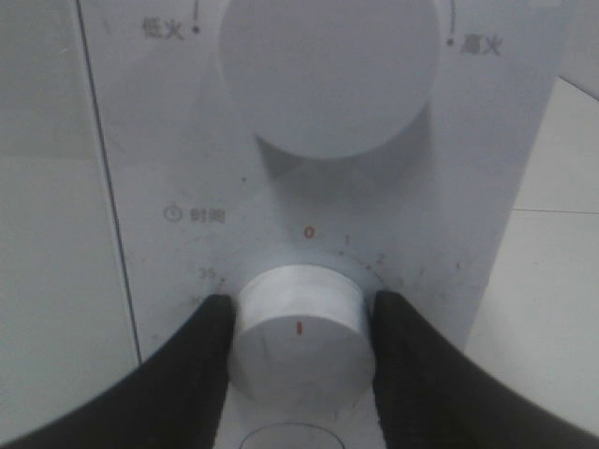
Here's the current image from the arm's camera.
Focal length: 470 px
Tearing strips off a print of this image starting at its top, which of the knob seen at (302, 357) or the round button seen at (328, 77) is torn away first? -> The round button.
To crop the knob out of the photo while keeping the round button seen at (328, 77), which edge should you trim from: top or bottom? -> Bottom.
